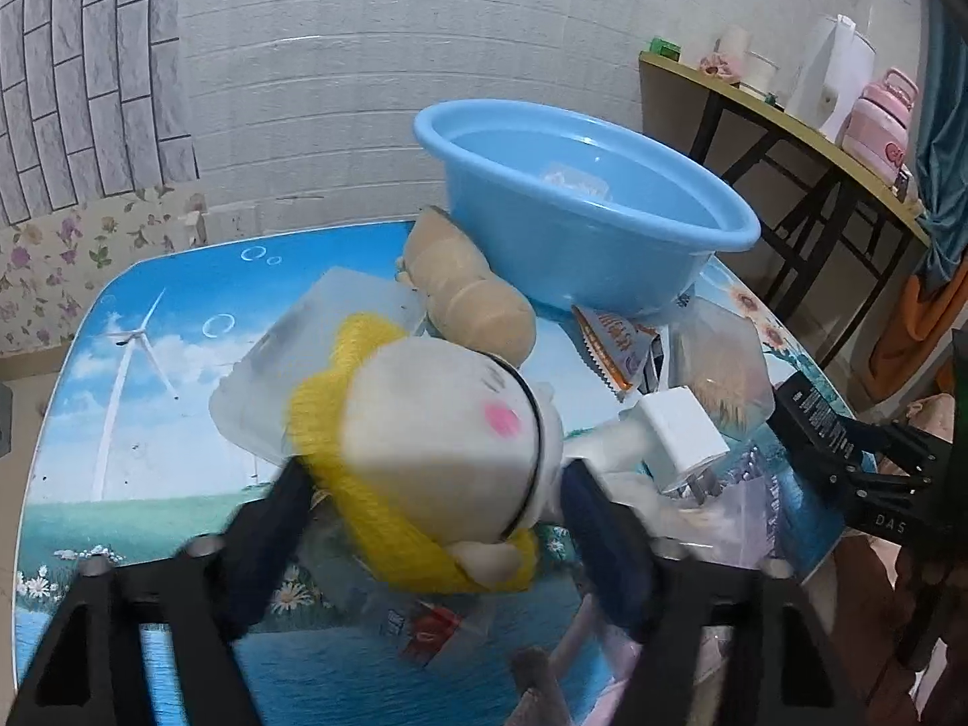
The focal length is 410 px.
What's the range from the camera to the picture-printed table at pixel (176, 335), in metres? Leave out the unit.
0.219
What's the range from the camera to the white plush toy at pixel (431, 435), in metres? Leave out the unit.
0.100
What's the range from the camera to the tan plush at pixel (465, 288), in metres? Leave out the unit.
0.198
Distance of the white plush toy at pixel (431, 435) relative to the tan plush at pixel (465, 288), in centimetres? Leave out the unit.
11.3
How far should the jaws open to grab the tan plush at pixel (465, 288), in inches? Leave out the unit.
1.6
